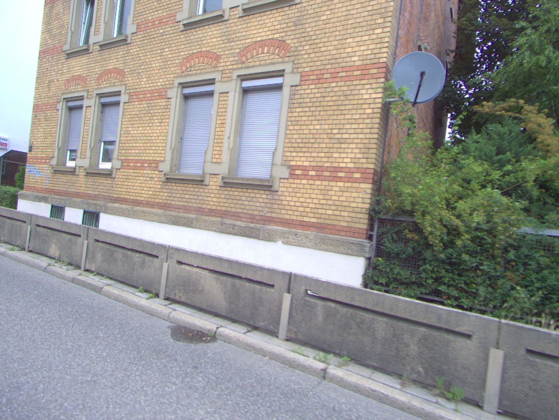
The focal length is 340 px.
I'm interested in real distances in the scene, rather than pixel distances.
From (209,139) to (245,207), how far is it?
170 cm

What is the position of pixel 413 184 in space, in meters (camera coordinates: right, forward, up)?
(2.18, 5.74, 0.39)

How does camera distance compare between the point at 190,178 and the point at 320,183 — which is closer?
the point at 320,183

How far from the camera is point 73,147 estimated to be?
10036 millimetres

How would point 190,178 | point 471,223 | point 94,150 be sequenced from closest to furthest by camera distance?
point 471,223
point 190,178
point 94,150

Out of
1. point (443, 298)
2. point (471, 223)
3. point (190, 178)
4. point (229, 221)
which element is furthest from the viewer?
point (190, 178)

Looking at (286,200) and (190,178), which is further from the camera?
(190,178)

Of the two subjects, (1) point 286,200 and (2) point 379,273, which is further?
(1) point 286,200

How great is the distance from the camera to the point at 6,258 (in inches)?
273

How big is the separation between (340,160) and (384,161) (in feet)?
2.51

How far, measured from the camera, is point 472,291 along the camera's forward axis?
189 inches

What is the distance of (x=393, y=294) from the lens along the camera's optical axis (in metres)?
5.41

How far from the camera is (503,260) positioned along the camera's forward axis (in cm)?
466

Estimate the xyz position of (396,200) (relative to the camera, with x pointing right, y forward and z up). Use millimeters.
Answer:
(1980, 5920, 153)

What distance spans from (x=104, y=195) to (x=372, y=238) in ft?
22.5

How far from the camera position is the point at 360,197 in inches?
219

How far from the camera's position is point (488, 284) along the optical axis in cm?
471

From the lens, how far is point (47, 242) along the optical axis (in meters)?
6.89

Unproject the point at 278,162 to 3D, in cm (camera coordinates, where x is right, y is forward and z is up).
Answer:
(-3, 633, 84)

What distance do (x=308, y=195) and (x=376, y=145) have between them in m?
1.36

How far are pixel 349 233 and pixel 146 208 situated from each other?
4.84 metres

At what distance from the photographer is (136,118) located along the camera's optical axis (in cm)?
841

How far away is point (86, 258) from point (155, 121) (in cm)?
347
